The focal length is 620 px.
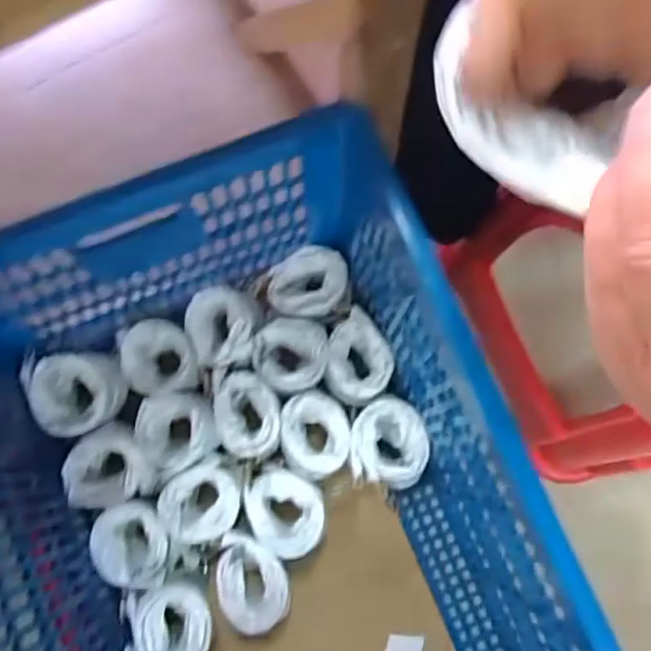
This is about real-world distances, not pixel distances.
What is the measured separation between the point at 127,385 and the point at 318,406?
0.873 feet

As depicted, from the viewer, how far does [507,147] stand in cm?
22.4

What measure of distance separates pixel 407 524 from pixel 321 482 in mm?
150

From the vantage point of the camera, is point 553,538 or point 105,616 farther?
point 105,616

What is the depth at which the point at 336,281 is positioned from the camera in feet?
2.771

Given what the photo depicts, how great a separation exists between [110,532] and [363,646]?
39.5 centimetres

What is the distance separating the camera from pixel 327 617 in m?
0.906

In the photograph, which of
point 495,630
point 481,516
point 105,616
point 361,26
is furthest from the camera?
point 495,630

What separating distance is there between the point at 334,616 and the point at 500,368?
0.438 meters

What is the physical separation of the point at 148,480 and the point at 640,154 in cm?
76.7

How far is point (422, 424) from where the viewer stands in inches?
30.66

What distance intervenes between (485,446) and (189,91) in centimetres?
78.2

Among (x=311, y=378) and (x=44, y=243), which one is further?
(x=311, y=378)

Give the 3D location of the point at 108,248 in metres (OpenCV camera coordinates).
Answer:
(-0.219, -0.078, 0.626)

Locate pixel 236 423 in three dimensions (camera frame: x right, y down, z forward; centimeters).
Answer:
(-11.5, 12.6, 79.6)

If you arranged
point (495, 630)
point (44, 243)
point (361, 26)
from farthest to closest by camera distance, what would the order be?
point (495, 630) → point (44, 243) → point (361, 26)

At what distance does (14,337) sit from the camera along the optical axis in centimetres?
72.4

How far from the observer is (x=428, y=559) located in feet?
2.880

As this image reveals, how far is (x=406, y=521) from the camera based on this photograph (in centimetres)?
88.7

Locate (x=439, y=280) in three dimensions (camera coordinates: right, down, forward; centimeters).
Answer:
(9.7, -3.8, 52.3)

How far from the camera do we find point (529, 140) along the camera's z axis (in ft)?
0.730

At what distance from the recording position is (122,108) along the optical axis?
3.290 ft
